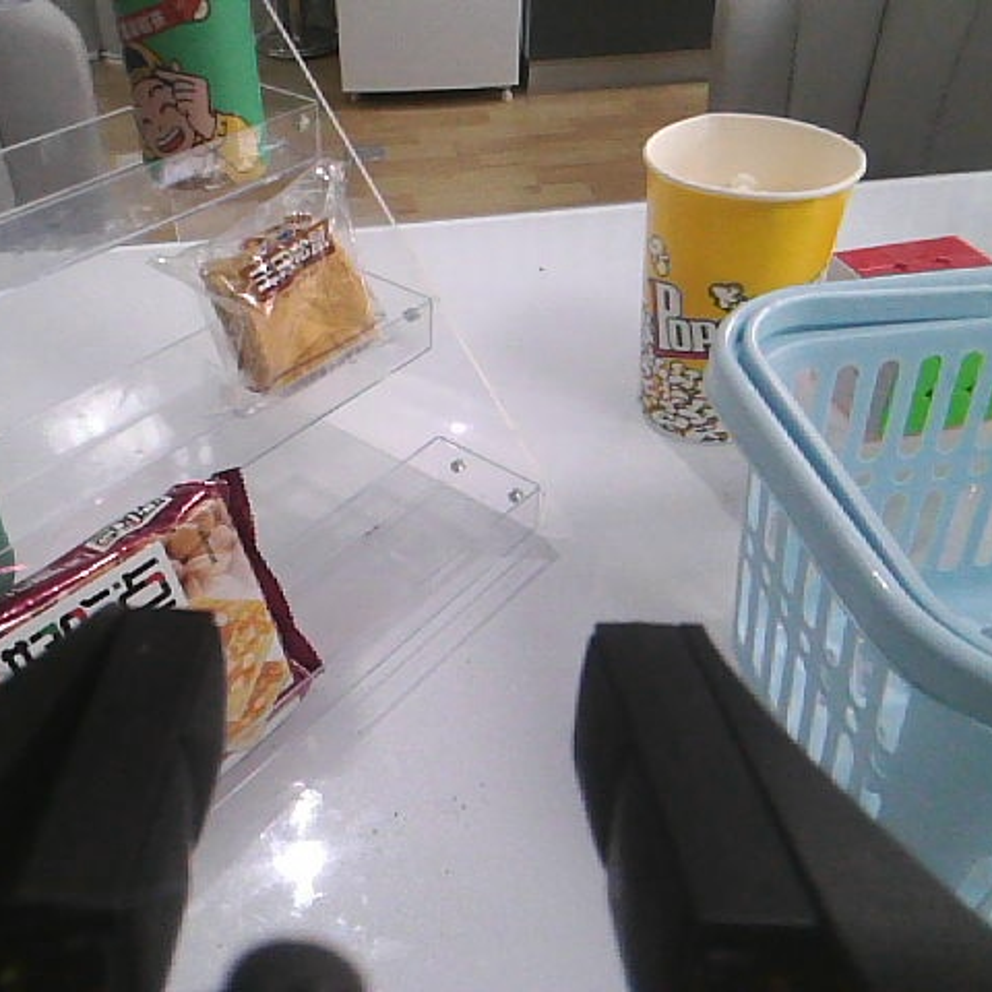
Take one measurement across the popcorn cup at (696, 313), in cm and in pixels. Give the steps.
Actual span: about 20.0 cm
Endpoints: (655, 424), (770, 116)
Apparent span = sqrt((770 - 655)^2 + (424 - 116)^2) = 329 px
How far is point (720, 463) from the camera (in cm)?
64.1
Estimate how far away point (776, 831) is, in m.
0.079
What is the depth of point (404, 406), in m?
0.703
